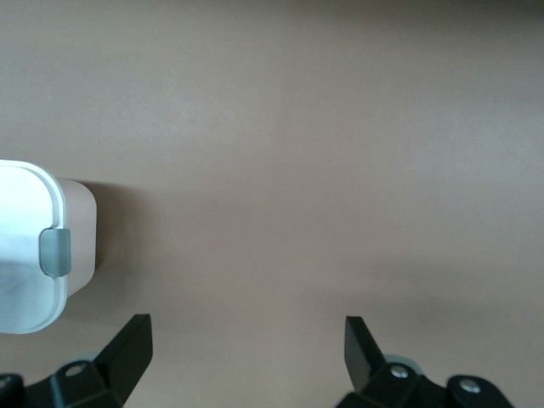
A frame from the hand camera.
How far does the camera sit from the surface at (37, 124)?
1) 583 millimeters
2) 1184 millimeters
1) 583 millimeters

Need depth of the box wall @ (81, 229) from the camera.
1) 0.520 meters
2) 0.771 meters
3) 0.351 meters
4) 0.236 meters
1) 0.520 meters

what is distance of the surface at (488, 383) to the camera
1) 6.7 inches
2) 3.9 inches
2) 3.9 inches

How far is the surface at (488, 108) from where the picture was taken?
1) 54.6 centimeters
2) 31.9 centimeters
1) 54.6 centimeters

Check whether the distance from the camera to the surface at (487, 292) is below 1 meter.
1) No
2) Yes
2) Yes

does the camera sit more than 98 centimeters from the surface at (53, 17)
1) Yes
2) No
2) No

